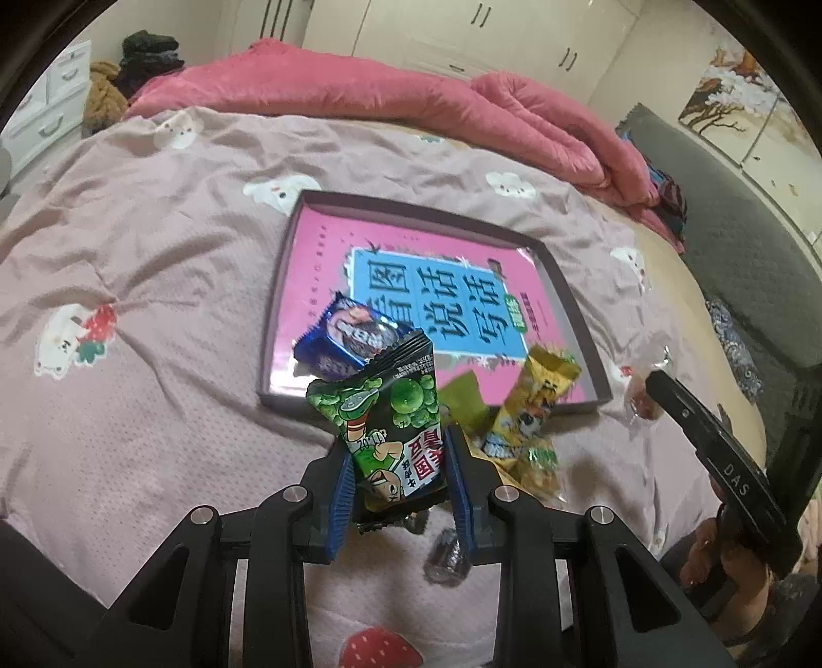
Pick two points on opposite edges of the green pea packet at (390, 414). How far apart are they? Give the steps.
Actual span ≈ 4.7 cm
Edges: (366, 365), (427, 486)
Span in the image = √((427 − 366)² + (486 − 365)²) = 136 px
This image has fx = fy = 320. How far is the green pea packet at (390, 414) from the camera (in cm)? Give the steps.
Distance = focal length × actual span / span in the image = 320 × 4.7 / 136 = 11.1 cm
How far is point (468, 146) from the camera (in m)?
0.632
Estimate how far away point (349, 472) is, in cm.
9.4
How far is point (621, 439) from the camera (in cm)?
26.6
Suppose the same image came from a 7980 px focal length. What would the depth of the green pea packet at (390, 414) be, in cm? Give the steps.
Distance = focal length × actual span / span in the image = 7980 × 4.7 / 136 = 275.8 cm
